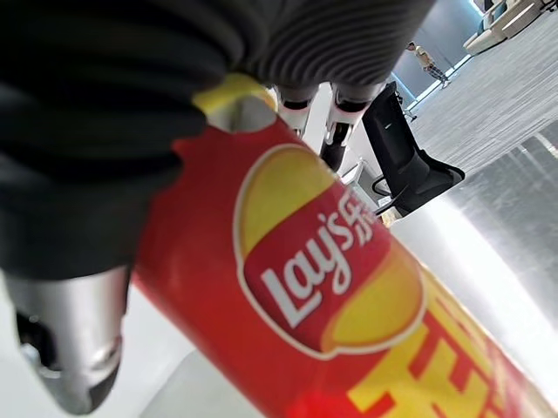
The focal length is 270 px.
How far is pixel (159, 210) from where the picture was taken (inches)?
2.9 inches
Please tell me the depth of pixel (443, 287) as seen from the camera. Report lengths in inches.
3.4 inches
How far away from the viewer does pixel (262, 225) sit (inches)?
2.9 inches
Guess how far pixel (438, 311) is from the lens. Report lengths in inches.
3.1 inches
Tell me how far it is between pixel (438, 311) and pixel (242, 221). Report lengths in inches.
2.4 inches
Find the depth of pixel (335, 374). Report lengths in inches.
2.8 inches
